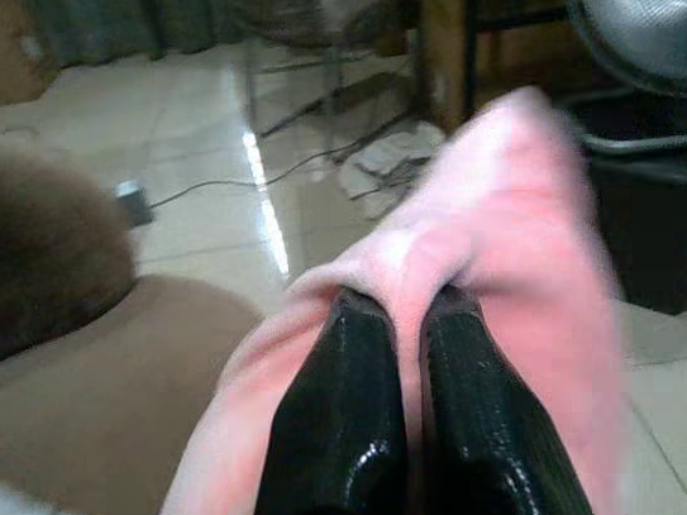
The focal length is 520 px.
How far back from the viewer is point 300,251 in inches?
51.74

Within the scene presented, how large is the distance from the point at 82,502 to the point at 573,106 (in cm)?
102.0

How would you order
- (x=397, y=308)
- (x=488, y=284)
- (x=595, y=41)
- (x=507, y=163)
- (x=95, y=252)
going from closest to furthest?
(x=397, y=308) < (x=488, y=284) < (x=507, y=163) < (x=95, y=252) < (x=595, y=41)

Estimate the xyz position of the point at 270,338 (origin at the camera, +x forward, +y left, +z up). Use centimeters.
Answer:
(10.6, 1.5, -1.7)

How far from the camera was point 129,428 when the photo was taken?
0.539 meters

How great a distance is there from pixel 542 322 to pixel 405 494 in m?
0.065

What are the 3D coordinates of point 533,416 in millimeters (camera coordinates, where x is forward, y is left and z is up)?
(62, -23, -19)

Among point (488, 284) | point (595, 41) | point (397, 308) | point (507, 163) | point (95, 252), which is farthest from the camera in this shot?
point (595, 41)

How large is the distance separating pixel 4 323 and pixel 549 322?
70.5 centimetres

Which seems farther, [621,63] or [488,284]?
[621,63]

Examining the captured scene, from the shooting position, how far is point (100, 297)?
69.9cm

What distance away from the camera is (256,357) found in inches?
4.18

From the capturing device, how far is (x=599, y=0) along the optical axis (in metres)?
0.825

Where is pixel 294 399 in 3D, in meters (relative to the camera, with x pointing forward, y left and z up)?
(0.068, 0.006, -0.018)

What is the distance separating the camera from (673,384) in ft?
3.001

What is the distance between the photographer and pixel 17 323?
650 millimetres

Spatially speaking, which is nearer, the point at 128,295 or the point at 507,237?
the point at 507,237

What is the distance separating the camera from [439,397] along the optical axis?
0.216 feet

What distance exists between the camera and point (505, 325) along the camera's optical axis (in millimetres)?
110

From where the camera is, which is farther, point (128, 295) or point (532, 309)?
point (128, 295)

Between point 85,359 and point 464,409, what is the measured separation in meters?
0.673

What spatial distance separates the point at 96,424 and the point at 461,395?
0.578 m
